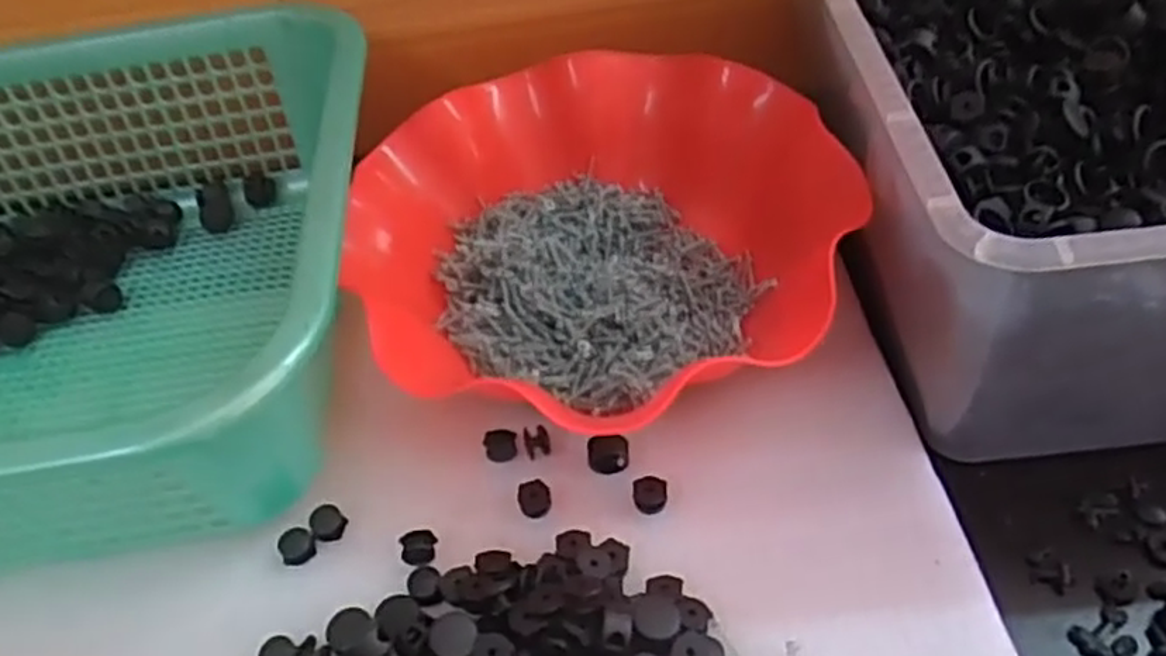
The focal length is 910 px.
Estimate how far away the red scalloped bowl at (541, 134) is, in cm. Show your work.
Edge pixels: (344, 223), (868, 220)
Real size ≈ 24.1 cm
Apparent size = √((868 − 344)² + (223 − 220)²) = 524 px
Depth = focal length × real size / apparent size = 910 × 24.1 / 524 = 41.9 cm
